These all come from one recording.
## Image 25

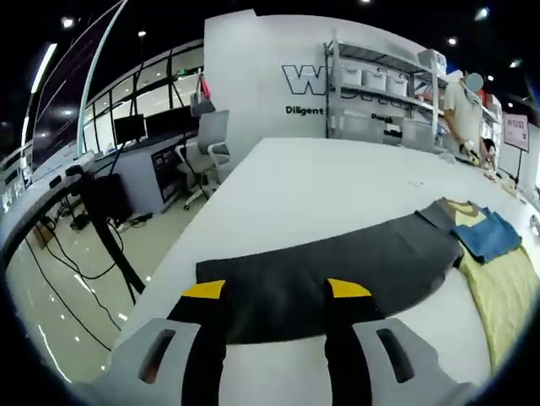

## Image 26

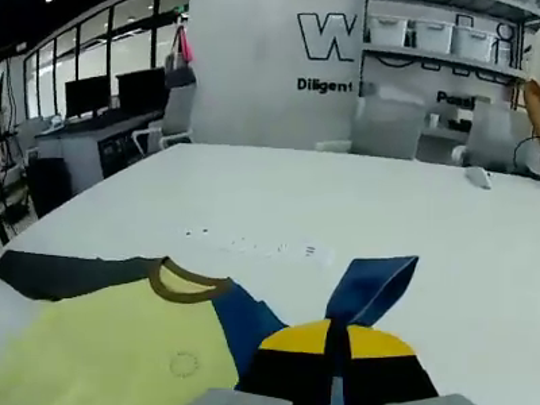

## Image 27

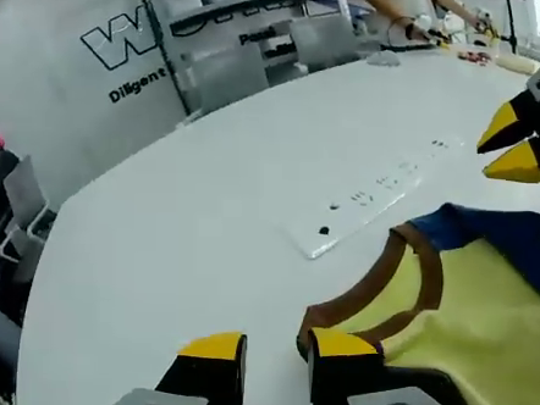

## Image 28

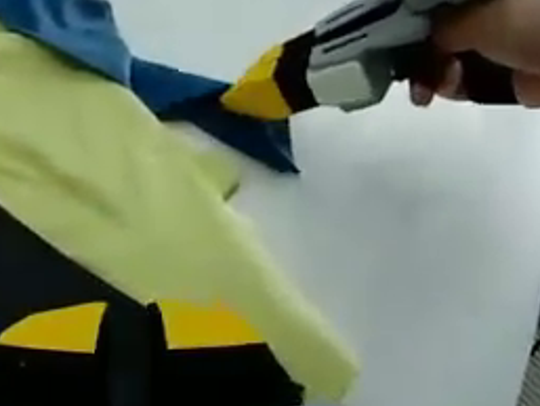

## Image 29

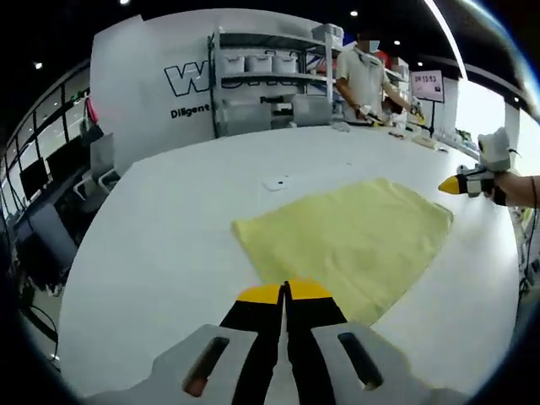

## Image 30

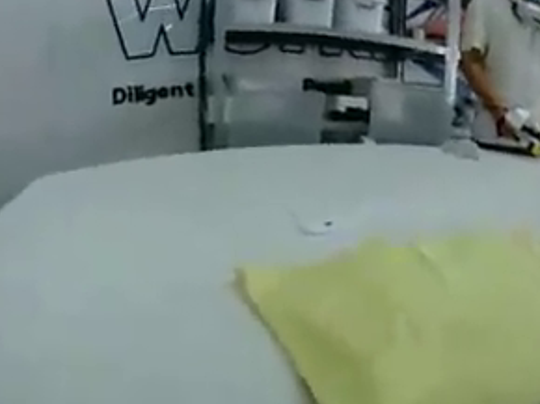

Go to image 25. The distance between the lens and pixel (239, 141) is 2.4 m.
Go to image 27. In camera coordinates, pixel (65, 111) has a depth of 1.6 m.
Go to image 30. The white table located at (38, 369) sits 0.2 m from the camera.
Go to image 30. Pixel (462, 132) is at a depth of 2.5 m.
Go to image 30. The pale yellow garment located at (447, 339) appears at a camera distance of 0.2 m.
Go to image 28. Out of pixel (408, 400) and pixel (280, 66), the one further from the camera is pixel (280, 66).
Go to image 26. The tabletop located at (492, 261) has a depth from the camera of 0.4 m.
